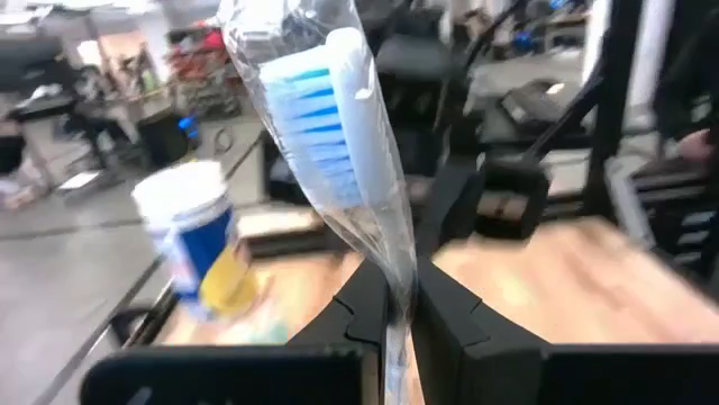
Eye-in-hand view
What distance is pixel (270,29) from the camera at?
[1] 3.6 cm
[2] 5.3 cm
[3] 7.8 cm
3

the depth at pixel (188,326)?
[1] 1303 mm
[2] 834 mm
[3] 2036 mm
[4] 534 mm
4

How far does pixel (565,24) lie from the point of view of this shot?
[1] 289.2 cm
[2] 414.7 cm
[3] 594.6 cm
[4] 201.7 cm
2

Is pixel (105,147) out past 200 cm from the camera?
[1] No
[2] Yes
2

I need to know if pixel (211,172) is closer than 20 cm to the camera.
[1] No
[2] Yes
1

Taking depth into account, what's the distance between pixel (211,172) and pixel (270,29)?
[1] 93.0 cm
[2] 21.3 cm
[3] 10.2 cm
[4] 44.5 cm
4

